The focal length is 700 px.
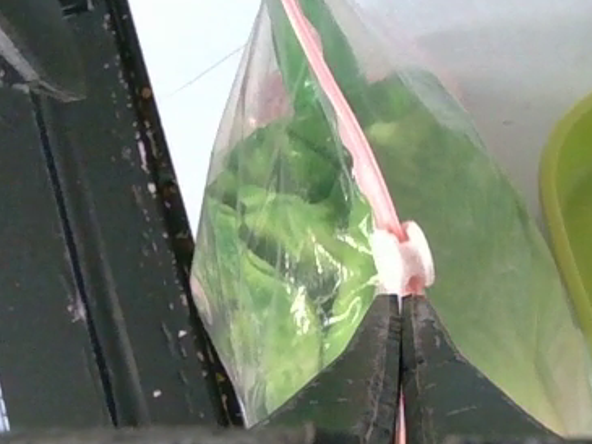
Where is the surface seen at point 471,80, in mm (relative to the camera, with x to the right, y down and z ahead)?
(120, -97, 464)

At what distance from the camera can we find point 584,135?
393 millimetres

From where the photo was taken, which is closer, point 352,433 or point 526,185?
point 352,433

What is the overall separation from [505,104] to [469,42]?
0.050 metres

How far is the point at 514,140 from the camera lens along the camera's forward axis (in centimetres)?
45.2

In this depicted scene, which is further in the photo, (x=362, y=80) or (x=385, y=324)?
(x=362, y=80)

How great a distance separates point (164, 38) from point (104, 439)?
0.480 meters

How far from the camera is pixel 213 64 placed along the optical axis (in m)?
0.483

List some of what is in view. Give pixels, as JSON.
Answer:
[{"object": "pink zipper", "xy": [317, 47]}]

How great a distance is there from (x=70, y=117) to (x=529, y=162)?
0.302m

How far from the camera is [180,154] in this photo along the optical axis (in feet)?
1.550

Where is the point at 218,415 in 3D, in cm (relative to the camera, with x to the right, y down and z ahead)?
(-4.5, 11.8, 43.4)

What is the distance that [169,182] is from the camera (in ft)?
1.550

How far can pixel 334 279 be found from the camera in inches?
6.87

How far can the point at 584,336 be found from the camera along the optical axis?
1.145ft

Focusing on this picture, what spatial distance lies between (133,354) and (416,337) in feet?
1.175

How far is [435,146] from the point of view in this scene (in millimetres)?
190

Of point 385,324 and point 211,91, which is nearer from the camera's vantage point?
point 385,324
